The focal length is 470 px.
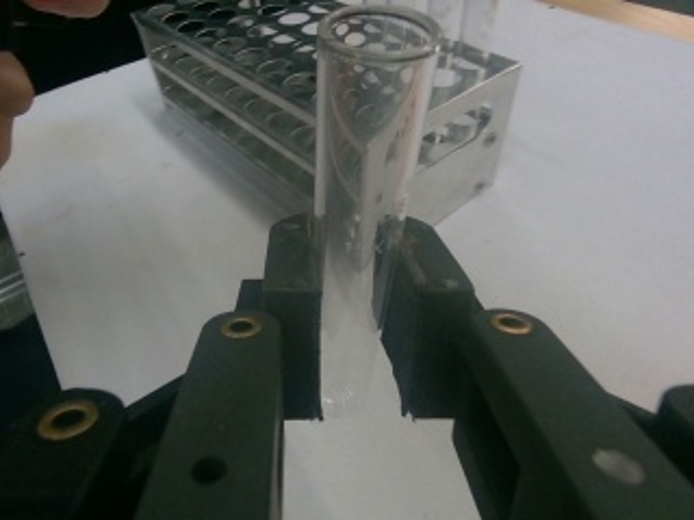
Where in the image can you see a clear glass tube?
[361,163]

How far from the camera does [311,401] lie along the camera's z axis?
0.271ft

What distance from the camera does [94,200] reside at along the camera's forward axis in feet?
0.969

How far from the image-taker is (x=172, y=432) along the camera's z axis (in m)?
0.052

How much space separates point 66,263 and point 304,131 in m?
0.156

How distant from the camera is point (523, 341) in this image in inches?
2.80

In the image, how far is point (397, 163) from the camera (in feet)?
0.239

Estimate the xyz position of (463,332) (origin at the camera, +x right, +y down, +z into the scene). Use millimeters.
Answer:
(19, 12, 78)

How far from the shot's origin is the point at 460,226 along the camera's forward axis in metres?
0.262

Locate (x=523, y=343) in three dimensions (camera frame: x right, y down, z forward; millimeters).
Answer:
(25, 12, 70)

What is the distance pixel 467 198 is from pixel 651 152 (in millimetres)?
122

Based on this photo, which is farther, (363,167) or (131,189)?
(131,189)

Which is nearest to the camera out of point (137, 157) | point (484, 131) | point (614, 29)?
point (484, 131)

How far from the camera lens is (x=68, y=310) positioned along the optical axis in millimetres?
234

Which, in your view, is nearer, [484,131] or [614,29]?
[484,131]

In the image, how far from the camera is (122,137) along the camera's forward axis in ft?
1.130

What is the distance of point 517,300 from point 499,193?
0.077 metres

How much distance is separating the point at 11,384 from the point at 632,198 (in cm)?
36.6
